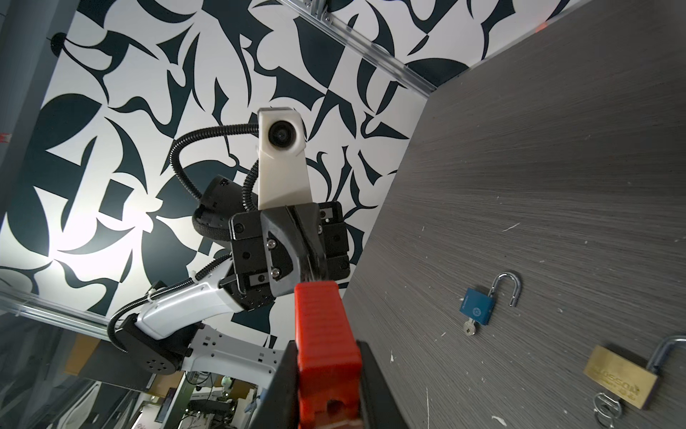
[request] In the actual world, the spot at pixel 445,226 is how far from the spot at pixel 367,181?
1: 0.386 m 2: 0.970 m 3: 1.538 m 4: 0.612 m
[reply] 1
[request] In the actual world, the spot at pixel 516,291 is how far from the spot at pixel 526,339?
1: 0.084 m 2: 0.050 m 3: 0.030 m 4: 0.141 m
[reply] 2
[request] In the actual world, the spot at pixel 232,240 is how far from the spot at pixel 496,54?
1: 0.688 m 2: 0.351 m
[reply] 1
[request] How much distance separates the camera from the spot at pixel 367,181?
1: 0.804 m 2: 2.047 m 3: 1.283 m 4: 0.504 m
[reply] 1
